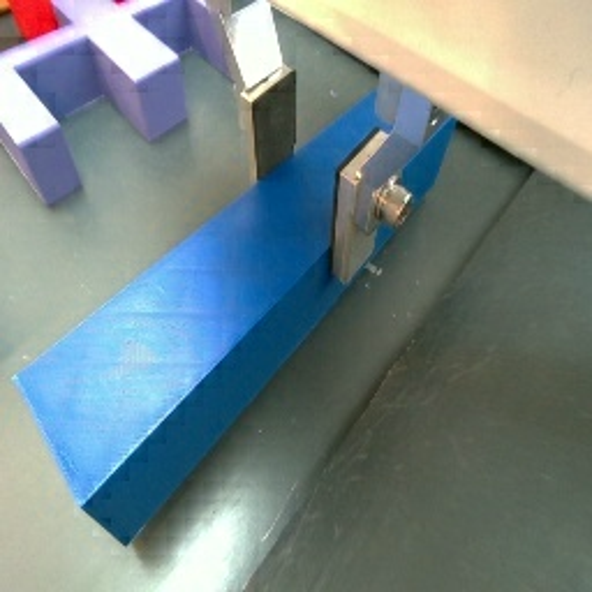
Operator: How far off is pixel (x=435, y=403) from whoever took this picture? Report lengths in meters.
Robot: 0.124 meters.
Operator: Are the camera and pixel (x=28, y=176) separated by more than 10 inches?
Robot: No.
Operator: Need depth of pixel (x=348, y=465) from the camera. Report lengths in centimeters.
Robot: 12.5 centimeters.
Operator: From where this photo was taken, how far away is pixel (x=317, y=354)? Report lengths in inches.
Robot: 6.4 inches.
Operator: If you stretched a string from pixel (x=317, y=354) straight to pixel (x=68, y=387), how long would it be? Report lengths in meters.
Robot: 0.097 meters.
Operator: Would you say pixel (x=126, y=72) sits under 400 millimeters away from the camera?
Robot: Yes.
